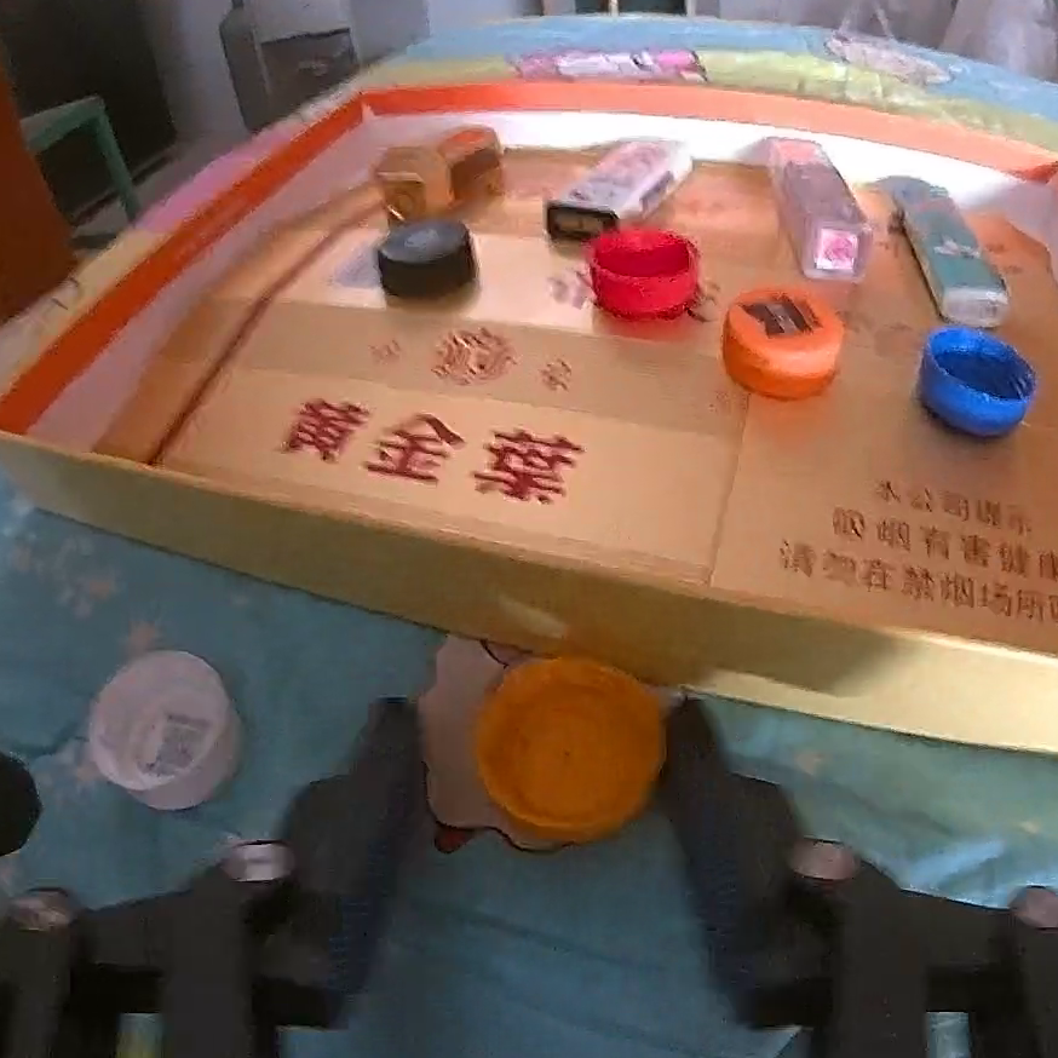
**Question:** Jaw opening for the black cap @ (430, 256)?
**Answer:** roughly 1.1 inches

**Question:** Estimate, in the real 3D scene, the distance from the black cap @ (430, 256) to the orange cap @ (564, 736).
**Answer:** roughly 5.7 inches

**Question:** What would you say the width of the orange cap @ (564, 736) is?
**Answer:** roughly 1.2 inches

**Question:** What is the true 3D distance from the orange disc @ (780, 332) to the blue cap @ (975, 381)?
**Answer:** roughly 2.1 inches

